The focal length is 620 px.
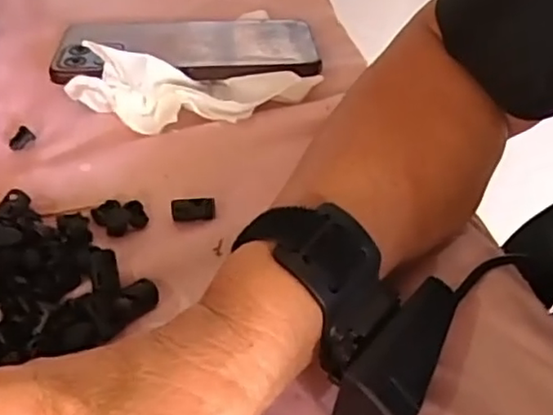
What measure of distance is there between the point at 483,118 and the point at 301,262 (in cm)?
13.1

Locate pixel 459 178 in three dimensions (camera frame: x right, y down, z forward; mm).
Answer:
(90, -15, 301)

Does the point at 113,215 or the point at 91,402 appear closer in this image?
the point at 91,402

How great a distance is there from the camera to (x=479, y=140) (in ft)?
1.00

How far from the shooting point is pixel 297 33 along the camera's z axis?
0.42m

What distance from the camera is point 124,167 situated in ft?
1.12

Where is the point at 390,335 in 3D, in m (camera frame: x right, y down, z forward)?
(0.046, 0.050, 0.249)

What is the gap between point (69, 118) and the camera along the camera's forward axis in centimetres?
37.1

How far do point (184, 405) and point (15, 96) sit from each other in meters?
0.26

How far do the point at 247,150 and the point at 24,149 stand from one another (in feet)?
0.41

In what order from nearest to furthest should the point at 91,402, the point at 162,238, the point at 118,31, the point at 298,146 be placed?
1. the point at 91,402
2. the point at 162,238
3. the point at 298,146
4. the point at 118,31

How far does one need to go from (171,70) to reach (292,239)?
16.3cm

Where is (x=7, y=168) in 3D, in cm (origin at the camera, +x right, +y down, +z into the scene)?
(-14.4, -2.2, 34.6)

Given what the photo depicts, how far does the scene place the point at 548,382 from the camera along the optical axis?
0.917ft

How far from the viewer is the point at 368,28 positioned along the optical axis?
1.65 m

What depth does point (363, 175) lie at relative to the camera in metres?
0.28

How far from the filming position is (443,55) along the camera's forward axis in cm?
31.1

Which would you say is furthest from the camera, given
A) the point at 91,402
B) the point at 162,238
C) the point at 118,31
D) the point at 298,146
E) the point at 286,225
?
the point at 118,31

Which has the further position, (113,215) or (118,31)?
(118,31)

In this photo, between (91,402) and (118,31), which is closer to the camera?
(91,402)

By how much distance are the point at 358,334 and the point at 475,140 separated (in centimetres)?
11.9

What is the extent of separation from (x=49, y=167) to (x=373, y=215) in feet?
0.59

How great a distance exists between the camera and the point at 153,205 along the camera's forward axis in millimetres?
335
